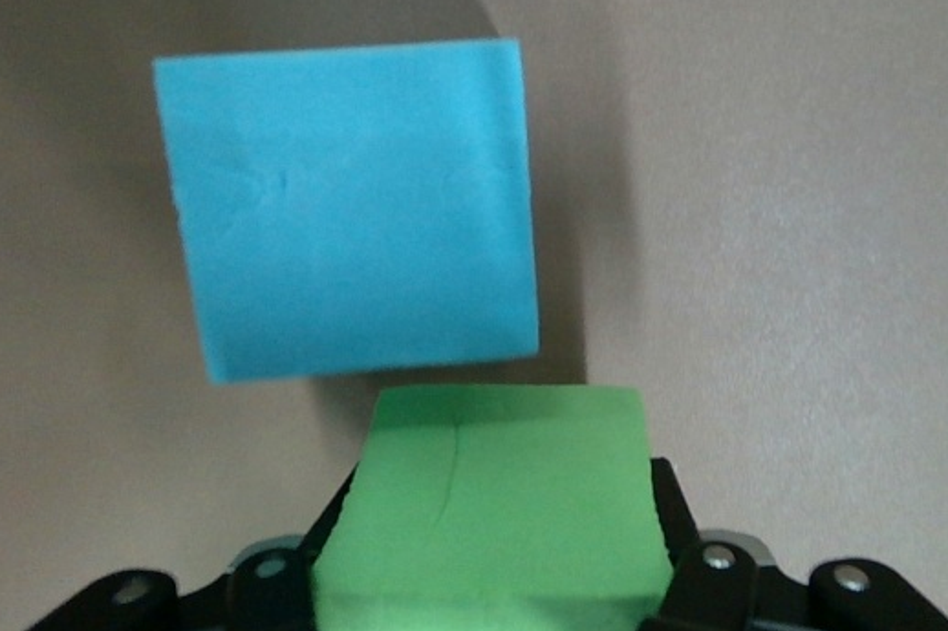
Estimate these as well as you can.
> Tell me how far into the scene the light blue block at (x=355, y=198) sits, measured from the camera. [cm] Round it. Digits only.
12
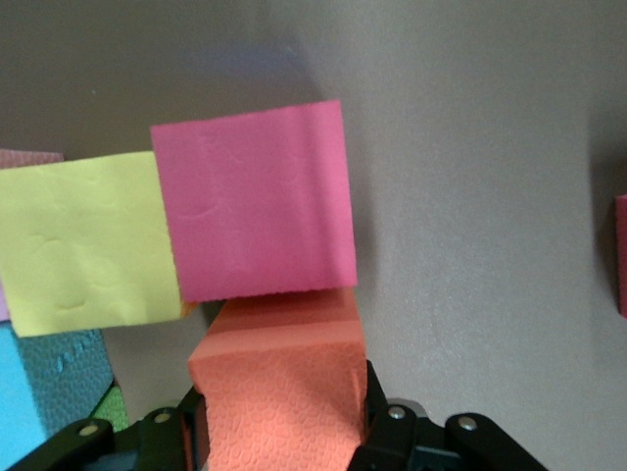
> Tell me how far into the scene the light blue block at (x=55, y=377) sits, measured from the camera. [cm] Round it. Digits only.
15
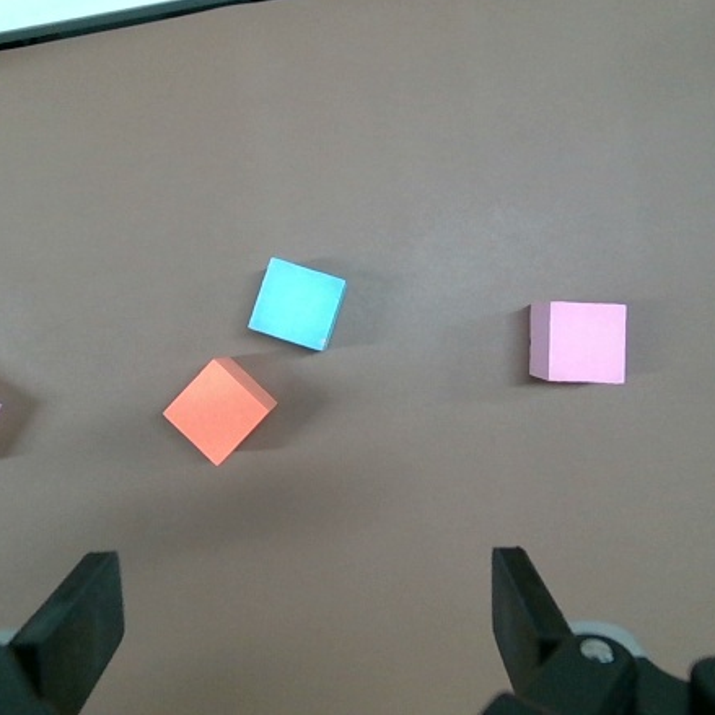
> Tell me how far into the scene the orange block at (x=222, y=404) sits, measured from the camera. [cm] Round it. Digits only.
49
